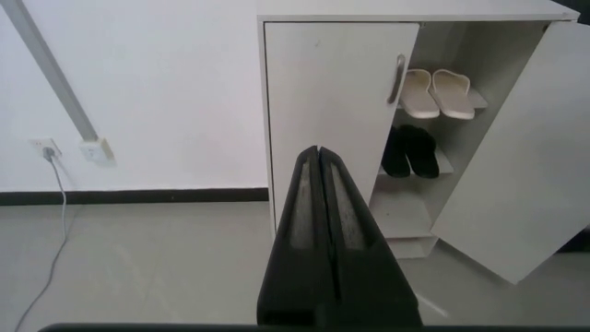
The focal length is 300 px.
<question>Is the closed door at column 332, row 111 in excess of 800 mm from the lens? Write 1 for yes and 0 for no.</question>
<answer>0</answer>
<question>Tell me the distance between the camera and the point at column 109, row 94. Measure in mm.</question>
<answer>868 mm</answer>
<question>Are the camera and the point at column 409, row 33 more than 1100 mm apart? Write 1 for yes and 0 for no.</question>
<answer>0</answer>
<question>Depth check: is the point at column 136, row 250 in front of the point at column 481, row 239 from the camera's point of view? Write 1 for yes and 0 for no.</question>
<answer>0</answer>
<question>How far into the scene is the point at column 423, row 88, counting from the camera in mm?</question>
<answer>697 mm</answer>
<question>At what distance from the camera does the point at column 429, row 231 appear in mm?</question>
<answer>957 mm</answer>
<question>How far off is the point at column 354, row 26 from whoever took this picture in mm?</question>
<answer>479 mm</answer>
